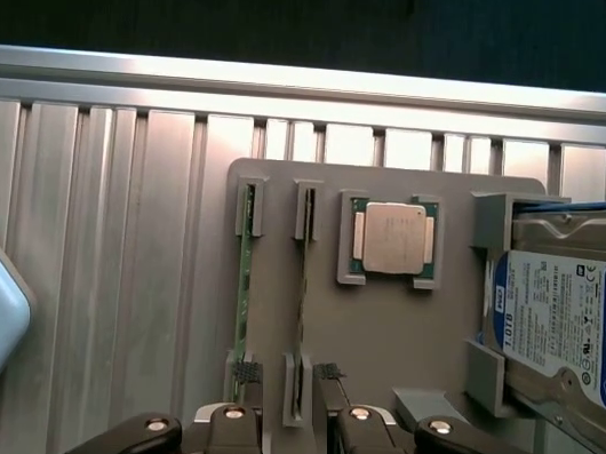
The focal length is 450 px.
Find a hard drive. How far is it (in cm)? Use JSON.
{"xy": [558, 291], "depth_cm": 21.3}
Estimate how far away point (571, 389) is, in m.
0.200
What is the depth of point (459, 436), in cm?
9.7
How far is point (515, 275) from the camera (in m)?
0.249
